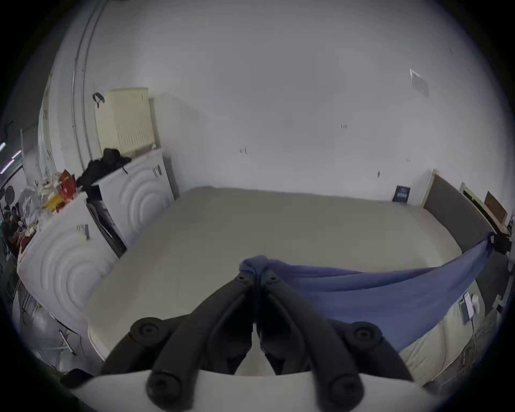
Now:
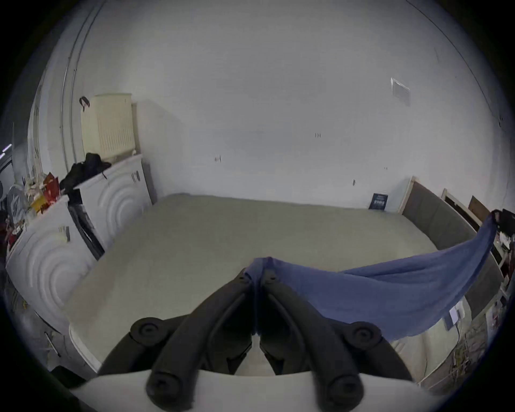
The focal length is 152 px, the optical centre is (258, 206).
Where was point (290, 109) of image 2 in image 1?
[315, 100]
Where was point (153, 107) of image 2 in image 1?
[171, 101]
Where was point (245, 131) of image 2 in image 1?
[271, 122]
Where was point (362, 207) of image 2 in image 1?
[386, 199]
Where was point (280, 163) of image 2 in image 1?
[307, 154]
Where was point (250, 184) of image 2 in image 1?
[277, 176]
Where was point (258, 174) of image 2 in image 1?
[284, 165]
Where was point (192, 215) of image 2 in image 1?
[220, 208]
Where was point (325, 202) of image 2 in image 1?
[350, 194]
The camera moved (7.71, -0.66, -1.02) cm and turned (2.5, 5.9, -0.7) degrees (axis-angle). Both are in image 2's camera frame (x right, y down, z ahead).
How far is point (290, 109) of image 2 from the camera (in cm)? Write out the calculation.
Same point in image 1: (315, 100)
Lens distortion: too large to triangulate
Estimated depth: about 77.9 cm
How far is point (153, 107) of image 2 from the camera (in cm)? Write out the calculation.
Same point in image 1: (171, 101)
Lens distortion: too large to triangulate
Estimated depth: about 78.8 cm
